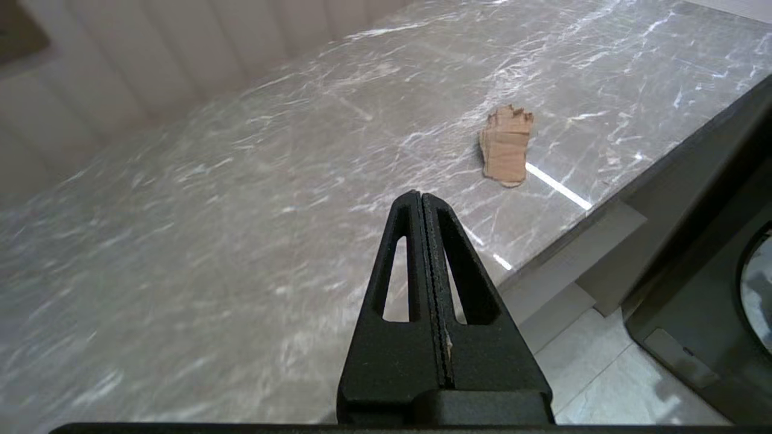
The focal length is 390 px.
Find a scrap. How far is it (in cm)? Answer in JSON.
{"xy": [506, 144], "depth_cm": 41.5}
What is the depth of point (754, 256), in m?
0.67
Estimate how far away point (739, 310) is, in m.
0.74
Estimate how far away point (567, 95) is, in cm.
47.9
